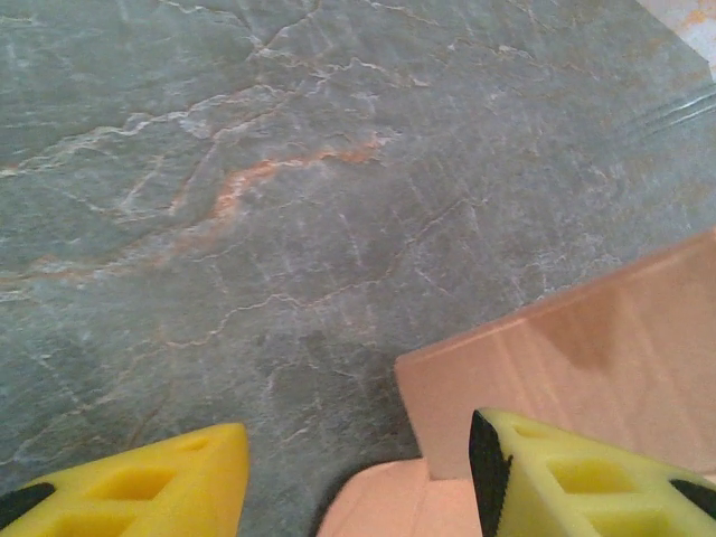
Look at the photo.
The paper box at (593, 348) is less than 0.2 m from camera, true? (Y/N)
Y.
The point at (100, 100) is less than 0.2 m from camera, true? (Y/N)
Y.
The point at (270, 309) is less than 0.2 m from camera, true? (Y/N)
Y.
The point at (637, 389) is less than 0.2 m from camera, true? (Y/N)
Y.
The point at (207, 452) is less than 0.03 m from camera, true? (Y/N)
N.
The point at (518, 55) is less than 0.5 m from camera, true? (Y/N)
Y.
